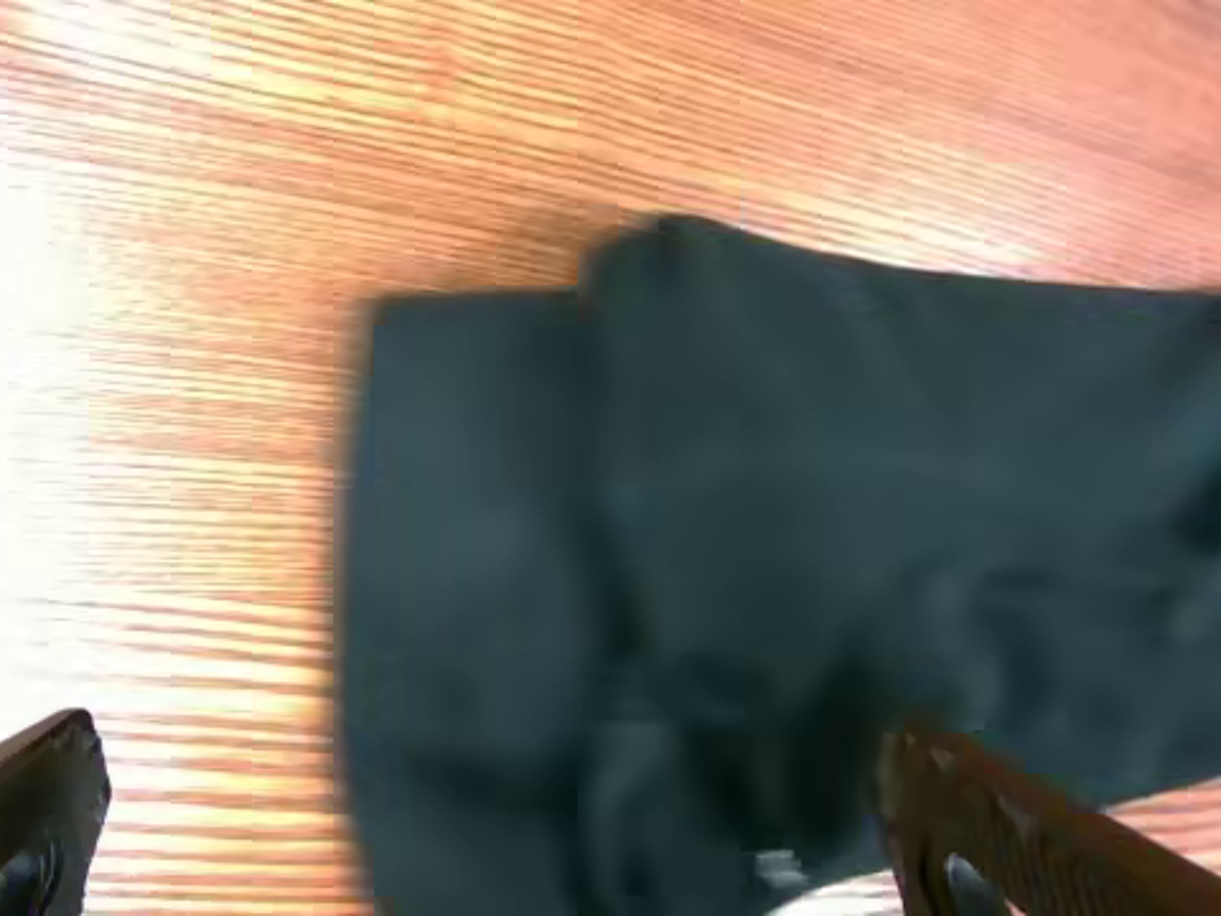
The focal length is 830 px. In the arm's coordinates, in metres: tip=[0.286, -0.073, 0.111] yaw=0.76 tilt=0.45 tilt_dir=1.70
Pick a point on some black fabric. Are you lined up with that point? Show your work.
Black fabric: at (787, 494)
Spot straight below the gripper: (362, 543)
Gap right in the picture ≈ 0.128 m
Gap up in the picture ≈ 0.008 m
Picture right, in the arm's axes = (cos(yaw), sin(yaw)) = (cos(0.76), sin(0.76)) = (0.725, 0.689)
Picture up, in the arm's axes = (-sin(yaw), cos(yaw)) = (-0.689, 0.725)
Move = gap right · picture right + gap up · picture up = 0.128 · (0.725, 0.689) + 0.008 · (-0.689, 0.725) = (0.087, 0.094) m
Goal = tip + move = (0.286, -0.073) + (0.087, 0.094) = (0.373, 0.021) m
Length of the move = √(0.087² + 0.094²) = 0.128 m
Lined up (within 0.02 m)? 0.128 ≥ 0.02, so no
